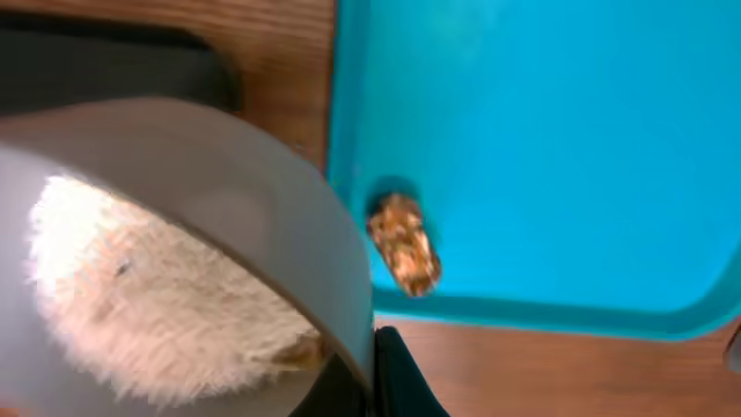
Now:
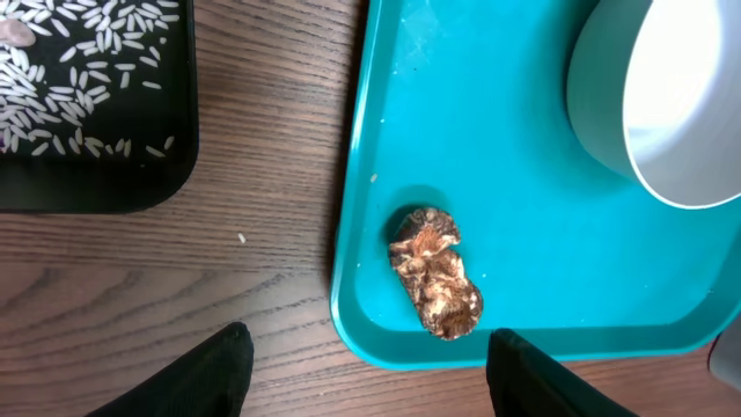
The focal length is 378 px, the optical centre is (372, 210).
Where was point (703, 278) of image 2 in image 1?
[706, 270]
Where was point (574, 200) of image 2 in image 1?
[541, 190]
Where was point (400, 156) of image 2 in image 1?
[374, 154]
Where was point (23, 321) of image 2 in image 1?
hidden
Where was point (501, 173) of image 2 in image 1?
[465, 166]
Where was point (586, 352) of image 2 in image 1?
[560, 326]
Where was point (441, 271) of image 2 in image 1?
[407, 243]
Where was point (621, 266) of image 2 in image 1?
[600, 252]
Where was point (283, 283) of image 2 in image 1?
hidden
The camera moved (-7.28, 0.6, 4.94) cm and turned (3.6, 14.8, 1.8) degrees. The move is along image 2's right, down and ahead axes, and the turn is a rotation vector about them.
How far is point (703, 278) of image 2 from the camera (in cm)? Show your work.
Match in image 1: (706, 270)
Lens distortion: small
Without the rotation = (706, 270) rotated by (-3.6, -14.8, -1.8) degrees = (566, 275)
Parallax in x = 566 - 703 = -137 px
Pixels from centre = 566 - 372 = 194 px
Depth = (focal length · move right - pixels from centre · move ahead) / parallax = (378 · (-7.28) - 194 · 4.94) / (-137) = (-2751.84 - 958.36) / (-137) = -3710.2 / (-137) = 27.1 cm
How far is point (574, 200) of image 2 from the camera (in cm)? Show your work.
Match in image 1: (541, 190)
Lens distortion: small
Without the rotation = (541, 190) rotated by (-3.6, -14.8, -1.8) degrees = (433, 211)
Parallax in x = 433 - 574 = -141 px
Pixels from centre = 433 - 372 = 61 px
Depth = (focal length · move right - pixels from centre · move ahead) / parallax = (378 · (-7.28) - 61 · 4.94) / (-141) = (-2751.84 - 301.34) / (-141) = -3053.18 / (-141) = 21.7 cm
